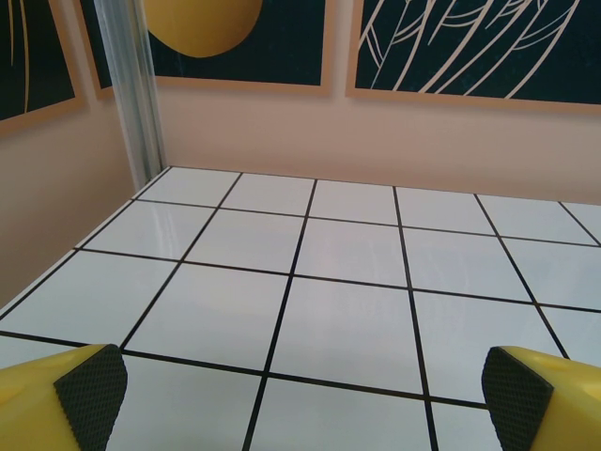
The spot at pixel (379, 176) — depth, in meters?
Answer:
approx. 0.491m
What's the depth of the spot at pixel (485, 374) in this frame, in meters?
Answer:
approx. 0.093m
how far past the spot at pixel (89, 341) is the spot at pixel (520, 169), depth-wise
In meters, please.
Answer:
approx. 0.207m
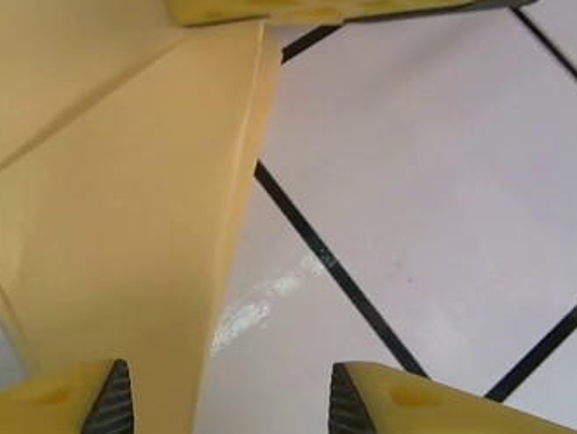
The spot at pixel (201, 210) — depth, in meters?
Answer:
approx. 0.169m
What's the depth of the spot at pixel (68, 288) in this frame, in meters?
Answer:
approx. 0.156m
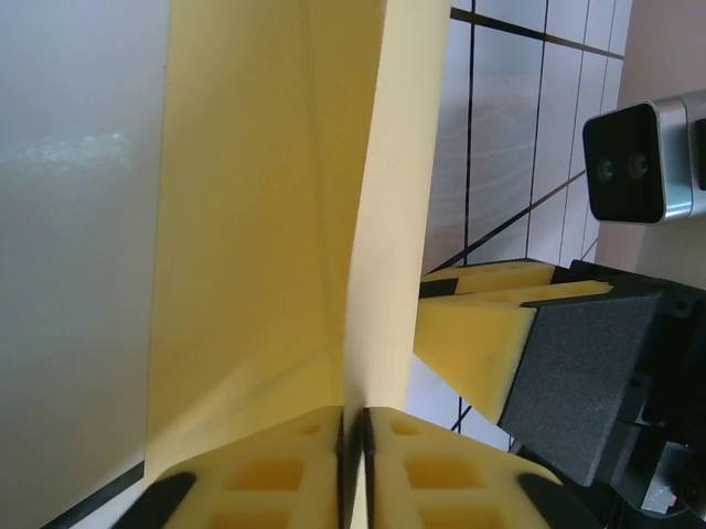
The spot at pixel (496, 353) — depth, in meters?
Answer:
approx. 0.123m
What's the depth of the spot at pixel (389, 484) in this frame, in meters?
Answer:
approx. 0.061m
